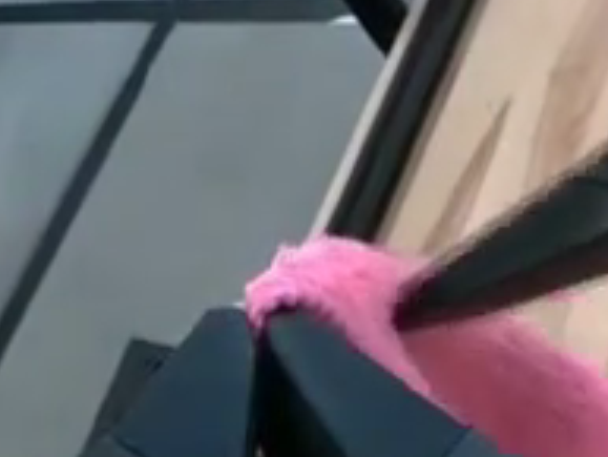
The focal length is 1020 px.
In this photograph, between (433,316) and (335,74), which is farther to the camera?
(335,74)

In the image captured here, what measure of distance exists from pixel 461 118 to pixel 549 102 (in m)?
0.050

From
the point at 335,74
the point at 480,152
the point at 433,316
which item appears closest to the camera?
the point at 433,316

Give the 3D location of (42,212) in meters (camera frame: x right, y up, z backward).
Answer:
(-0.574, 0.034, -2.180)

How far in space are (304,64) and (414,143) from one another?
4.578ft

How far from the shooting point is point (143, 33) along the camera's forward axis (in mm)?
2318

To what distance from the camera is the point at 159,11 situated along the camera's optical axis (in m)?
2.318

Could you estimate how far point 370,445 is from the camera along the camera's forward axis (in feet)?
0.245

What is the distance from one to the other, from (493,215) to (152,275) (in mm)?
1409

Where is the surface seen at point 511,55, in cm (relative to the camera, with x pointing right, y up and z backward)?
(11.6, 9.9, -59.9)

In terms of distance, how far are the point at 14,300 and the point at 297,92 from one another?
28.85 inches

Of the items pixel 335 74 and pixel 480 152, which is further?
pixel 335 74

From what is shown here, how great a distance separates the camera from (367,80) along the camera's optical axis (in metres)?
1.856

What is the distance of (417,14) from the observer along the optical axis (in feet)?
2.070

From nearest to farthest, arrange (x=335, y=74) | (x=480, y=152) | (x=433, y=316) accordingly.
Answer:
(x=433, y=316), (x=480, y=152), (x=335, y=74)

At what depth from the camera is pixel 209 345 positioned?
0.095 metres

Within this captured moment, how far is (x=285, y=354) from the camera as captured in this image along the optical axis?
9.3cm

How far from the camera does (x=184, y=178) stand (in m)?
1.989

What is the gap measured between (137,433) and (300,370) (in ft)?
0.062

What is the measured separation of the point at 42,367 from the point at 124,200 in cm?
37.4

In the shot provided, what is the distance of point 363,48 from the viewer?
1.898 meters

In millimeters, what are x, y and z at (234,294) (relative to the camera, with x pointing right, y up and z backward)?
(-125, -113, -1776)
